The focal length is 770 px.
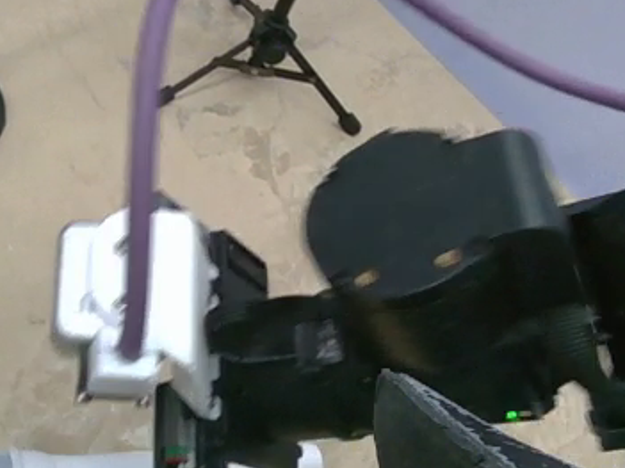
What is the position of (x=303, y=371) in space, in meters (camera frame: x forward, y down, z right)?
(0.283, 0.051, -0.004)

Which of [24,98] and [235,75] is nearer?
[24,98]

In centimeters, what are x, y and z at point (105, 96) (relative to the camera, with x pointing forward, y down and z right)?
(64.1, -11.8, -17.8)

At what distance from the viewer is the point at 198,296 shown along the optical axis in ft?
0.90

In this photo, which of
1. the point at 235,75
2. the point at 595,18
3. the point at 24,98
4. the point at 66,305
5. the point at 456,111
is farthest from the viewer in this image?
the point at 456,111

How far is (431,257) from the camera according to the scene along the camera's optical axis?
21.3cm

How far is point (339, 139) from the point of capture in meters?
0.73

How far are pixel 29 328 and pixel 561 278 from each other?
0.38m

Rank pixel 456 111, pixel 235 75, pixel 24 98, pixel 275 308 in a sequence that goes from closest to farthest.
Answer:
pixel 275 308, pixel 24 98, pixel 235 75, pixel 456 111

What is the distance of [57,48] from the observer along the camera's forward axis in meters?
0.65

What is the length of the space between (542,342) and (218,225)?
1.302ft

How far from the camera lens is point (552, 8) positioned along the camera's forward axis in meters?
0.80

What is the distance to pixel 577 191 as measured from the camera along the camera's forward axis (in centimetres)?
84.5

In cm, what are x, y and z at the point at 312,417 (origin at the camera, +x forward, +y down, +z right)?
(29.0, 6.9, -0.1)

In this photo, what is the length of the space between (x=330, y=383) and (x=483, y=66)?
643 mm

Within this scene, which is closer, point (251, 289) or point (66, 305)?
point (66, 305)

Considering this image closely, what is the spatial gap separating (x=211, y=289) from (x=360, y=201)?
97 millimetres

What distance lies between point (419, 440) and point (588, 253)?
16.2cm

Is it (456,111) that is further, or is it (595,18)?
(456,111)

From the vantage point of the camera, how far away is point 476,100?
0.86 m

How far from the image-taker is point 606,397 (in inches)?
9.80

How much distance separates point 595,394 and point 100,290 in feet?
0.51

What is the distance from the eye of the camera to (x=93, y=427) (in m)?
0.48
